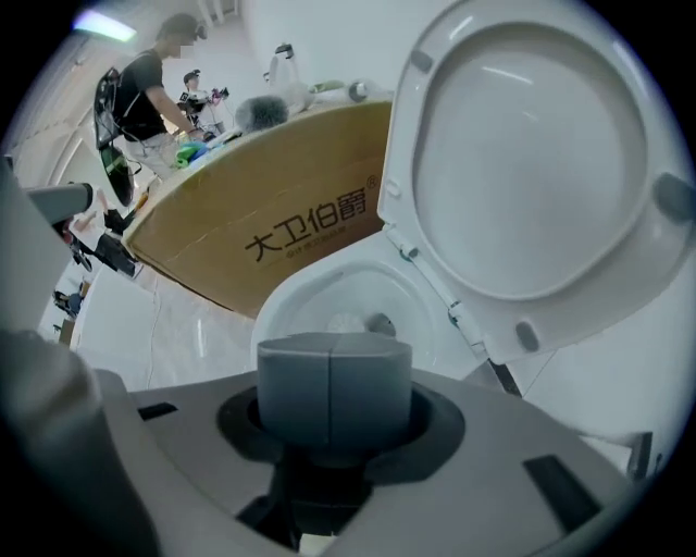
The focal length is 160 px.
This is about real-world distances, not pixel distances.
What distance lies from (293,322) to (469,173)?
1.419ft

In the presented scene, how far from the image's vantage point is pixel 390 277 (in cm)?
37.7

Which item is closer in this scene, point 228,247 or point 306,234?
point 228,247

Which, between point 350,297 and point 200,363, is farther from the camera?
point 200,363

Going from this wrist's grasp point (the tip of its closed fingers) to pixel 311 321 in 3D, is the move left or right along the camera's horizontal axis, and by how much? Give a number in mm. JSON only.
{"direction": "left", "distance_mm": 82}

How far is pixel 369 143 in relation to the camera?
0.293 meters

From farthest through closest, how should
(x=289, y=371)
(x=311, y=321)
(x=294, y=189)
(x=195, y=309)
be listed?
(x=195, y=309)
(x=311, y=321)
(x=294, y=189)
(x=289, y=371)

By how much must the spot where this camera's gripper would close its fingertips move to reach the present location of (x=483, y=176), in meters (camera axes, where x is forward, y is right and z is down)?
(0.027, 0.160, -0.168)

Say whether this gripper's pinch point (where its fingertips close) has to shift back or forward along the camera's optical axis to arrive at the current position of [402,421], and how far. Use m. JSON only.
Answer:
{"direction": "back", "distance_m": 0.047}

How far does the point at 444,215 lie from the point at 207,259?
0.504m

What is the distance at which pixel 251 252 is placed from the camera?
391 mm

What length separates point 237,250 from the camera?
36.6 centimetres

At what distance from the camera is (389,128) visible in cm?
19.9

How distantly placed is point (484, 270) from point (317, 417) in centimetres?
23.8

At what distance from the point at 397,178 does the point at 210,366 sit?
1189 millimetres

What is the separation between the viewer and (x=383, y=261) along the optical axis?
360 mm

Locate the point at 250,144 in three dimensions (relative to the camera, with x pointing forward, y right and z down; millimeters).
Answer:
(207, -159, -229)

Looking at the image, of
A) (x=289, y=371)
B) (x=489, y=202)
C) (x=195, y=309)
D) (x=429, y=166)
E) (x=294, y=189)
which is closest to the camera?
(x=289, y=371)

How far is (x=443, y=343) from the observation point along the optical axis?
0.261 metres

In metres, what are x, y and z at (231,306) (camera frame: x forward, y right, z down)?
(0.516, -0.408, 0.092)

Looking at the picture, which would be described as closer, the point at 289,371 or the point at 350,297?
the point at 289,371

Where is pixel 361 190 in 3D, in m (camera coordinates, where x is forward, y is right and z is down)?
(0.391, 0.042, -0.230)

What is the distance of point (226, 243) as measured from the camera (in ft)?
1.099

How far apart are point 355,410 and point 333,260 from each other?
33.5cm

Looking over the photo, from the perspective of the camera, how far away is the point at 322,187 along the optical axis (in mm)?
343

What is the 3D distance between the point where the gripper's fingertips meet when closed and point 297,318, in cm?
31.7

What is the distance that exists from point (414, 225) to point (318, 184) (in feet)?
0.739
